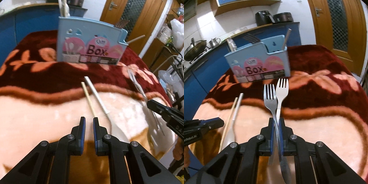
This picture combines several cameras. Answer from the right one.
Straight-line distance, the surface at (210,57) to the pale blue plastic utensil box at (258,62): sixty-two centimetres.
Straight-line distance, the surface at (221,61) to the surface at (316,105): seventy-nine centimetres.
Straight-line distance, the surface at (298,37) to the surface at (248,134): one hundred sixty centimetres.
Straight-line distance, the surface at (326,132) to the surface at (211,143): twenty-four centimetres.
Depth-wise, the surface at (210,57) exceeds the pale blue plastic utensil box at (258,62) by thirty-one centimetres.
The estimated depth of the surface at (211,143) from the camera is thirteen centimetres.
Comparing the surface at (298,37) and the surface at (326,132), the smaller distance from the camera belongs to the surface at (326,132).
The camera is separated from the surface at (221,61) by sixty-two centimetres.
